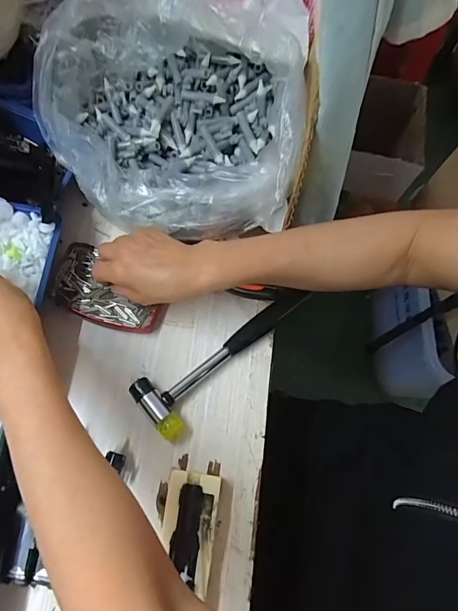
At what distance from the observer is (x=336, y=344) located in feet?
3.362

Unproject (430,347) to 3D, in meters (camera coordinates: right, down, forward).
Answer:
(0.411, 0.094, 0.851)

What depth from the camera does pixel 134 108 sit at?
0.440 m

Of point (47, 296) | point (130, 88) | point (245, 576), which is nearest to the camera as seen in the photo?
point (245, 576)

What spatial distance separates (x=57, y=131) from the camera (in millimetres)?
398

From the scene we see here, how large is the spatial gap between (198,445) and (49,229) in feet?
0.855

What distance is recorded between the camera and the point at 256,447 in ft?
1.183

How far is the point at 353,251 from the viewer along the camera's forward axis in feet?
1.161

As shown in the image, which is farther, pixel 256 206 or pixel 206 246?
pixel 256 206

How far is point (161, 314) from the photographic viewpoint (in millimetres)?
399

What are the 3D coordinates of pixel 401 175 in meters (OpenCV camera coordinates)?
(0.358, -0.270, 0.898)

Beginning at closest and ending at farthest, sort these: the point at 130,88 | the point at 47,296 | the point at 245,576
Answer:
1. the point at 245,576
2. the point at 47,296
3. the point at 130,88

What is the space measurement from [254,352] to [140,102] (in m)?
0.305

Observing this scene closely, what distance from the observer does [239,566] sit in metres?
0.319

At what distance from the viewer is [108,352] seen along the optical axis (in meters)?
0.383

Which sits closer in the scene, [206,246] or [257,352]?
[206,246]

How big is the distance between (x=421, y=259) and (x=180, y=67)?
1.088ft

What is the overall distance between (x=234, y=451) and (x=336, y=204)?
331 mm

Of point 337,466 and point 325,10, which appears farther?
point 337,466

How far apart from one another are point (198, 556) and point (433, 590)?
13.76 inches

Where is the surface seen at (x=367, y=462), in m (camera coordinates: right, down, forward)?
(0.157, 0.184, 0.452)

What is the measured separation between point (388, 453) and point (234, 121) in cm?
41.6

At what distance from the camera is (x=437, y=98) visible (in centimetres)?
153.9
